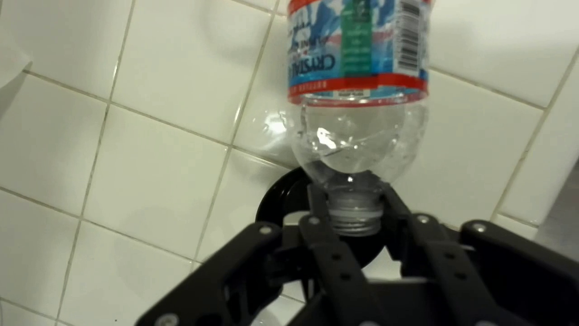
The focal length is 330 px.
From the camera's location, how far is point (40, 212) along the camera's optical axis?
30.5cm

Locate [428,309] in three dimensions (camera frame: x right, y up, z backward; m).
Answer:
(0.035, -0.037, -0.086)

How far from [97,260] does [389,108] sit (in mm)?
299

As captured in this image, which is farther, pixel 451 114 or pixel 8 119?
pixel 8 119

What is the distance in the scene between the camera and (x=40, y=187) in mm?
301

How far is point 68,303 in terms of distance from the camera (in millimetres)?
317

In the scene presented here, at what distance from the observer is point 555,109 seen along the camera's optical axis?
24.8 cm

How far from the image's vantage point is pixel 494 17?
243 millimetres

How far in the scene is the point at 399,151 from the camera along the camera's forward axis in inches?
5.64

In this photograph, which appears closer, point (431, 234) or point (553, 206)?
point (431, 234)

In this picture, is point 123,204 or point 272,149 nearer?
point 272,149

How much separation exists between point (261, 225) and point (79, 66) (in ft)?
0.833

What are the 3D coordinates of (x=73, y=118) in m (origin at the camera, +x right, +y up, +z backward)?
(-0.189, 0.040, -0.287)

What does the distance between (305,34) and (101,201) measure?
25.3cm

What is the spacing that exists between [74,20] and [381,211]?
28.8 cm

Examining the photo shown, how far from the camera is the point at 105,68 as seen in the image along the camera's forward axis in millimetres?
277

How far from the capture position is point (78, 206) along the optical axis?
0.300 m

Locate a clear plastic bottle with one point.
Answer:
[358, 131]
